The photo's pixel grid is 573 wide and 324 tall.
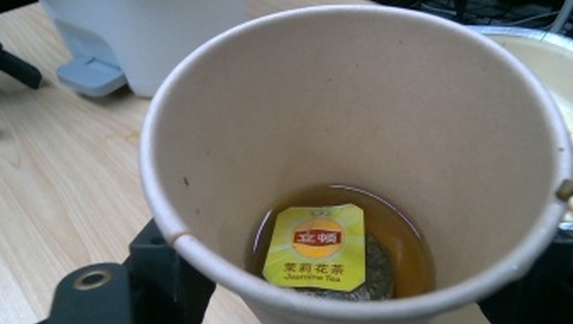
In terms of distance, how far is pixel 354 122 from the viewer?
0.11m

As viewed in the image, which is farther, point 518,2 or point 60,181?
point 518,2

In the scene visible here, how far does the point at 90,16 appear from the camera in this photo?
32.6cm

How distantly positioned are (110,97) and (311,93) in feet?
1.18

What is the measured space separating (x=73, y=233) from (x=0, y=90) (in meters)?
0.24

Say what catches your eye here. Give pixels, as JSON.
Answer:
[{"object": "yellow-tagged teabag", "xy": [318, 248]}]

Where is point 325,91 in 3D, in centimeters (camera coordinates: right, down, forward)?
(1.1, -1.9, 10.2)

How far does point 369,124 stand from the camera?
0.358 feet

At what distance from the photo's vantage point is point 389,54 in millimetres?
91

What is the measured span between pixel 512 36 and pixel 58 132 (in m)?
0.39

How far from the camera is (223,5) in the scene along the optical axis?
1.266 feet

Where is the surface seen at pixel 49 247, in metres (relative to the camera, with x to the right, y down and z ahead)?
(-0.175, 0.064, 0.278)

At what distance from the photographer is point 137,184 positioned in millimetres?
316

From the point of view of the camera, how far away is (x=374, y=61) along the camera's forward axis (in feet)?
0.31

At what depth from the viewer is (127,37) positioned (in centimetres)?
33.6

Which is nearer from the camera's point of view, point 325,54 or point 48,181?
point 325,54

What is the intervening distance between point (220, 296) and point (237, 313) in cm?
1.7

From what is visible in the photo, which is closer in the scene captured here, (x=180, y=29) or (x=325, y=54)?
(x=325, y=54)
